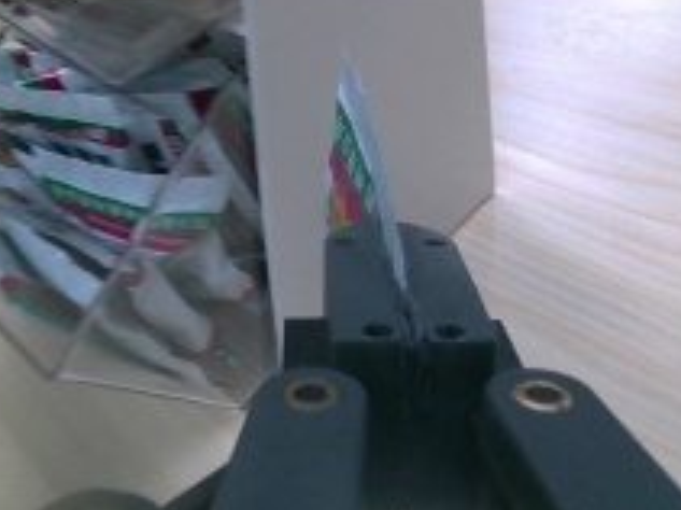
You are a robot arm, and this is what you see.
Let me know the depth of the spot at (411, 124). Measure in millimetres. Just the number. 240
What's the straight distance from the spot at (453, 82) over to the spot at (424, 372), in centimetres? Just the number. 18.4
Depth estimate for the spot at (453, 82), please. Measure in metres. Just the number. 0.247
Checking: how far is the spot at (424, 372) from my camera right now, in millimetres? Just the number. 81
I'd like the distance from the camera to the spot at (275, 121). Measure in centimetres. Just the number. 19.5
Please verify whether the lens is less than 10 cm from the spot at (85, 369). no
